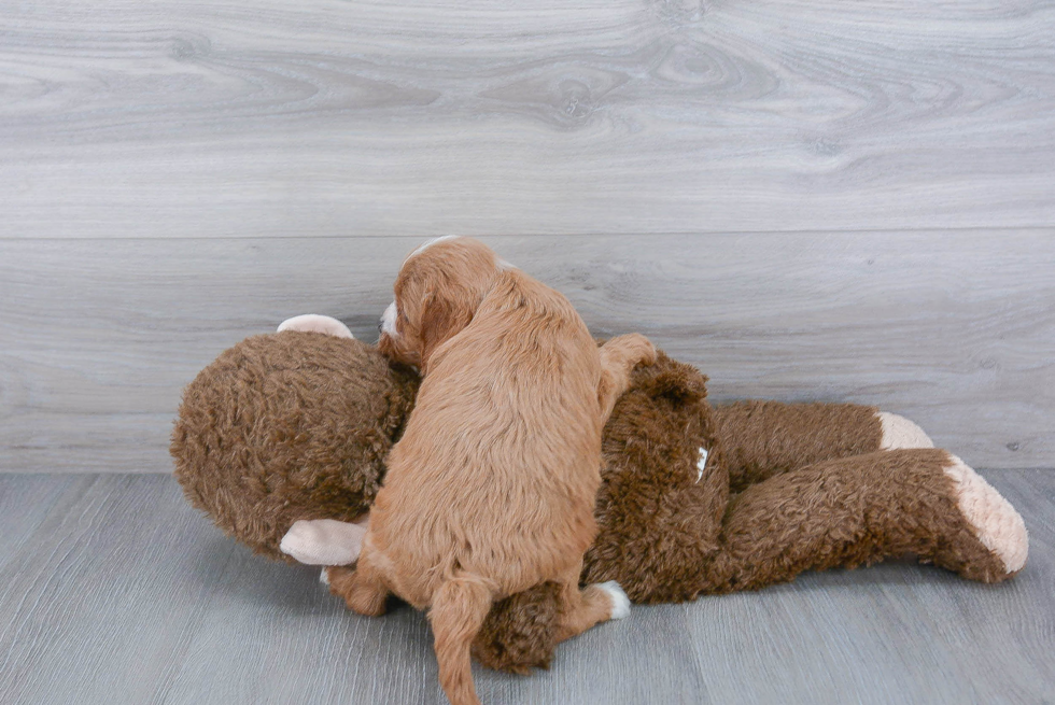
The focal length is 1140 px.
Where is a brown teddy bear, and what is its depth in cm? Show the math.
Pixel: (649, 497)
Endpoints: (178, 439), (1024, 530)
Apparent span = sqrt((1024 - 178)^2 + (530 - 439)^2) = 851 px
Physical span: about 64.0 cm
Depth = focal length * physical span / apparent span = 1140 * 64.0 / 851 = 85.7 cm
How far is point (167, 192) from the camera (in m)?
0.969
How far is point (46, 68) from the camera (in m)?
0.944
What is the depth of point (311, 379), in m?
0.844
